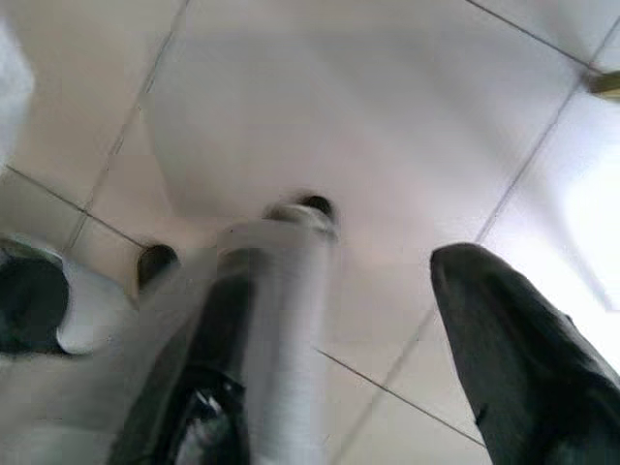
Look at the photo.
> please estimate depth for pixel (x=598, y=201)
Roughly 501 mm
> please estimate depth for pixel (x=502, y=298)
Roughly 72 mm
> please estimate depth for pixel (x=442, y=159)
Roughly 515 mm
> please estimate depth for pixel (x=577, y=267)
Roughly 522 mm
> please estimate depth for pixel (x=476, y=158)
Roughly 510 mm
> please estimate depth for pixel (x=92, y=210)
Roughly 602 mm
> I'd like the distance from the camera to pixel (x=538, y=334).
Roughly 64 mm
